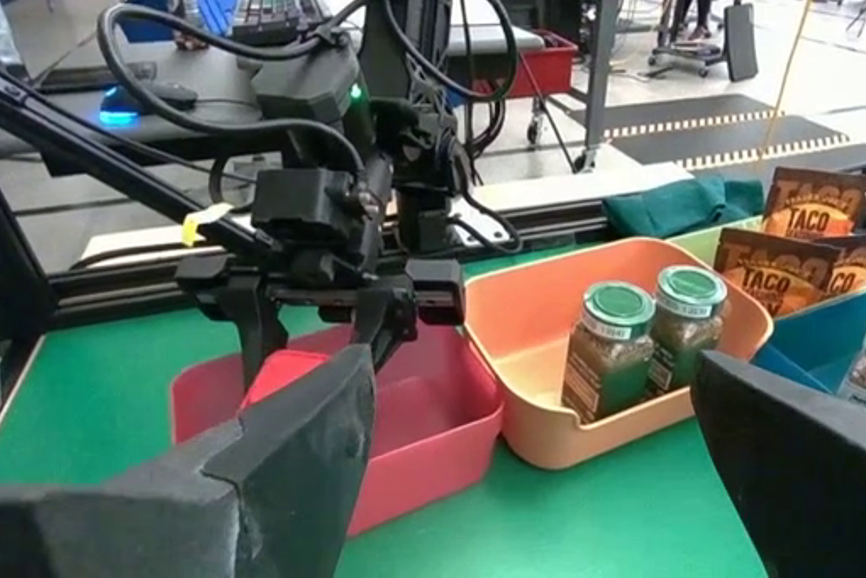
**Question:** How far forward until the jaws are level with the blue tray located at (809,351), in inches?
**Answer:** 11.4 inches

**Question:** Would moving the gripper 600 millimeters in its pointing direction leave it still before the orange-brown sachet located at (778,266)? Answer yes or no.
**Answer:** no

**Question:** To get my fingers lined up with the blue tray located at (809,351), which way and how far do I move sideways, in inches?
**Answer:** 9.6 inches to the right

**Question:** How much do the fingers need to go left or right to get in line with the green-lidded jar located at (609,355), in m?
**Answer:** 0.066 meters to the right

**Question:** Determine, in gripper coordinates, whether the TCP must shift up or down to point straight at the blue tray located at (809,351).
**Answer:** down

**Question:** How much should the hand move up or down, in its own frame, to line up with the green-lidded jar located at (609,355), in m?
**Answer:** 0.110 meters down

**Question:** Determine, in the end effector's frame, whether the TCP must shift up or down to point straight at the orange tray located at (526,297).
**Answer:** down

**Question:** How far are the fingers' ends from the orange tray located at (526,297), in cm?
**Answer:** 33.3 centimeters

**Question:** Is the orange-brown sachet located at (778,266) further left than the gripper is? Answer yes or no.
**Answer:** no

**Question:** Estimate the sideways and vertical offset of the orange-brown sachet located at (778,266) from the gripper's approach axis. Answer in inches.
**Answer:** 8.1 inches to the right, 3.1 inches down

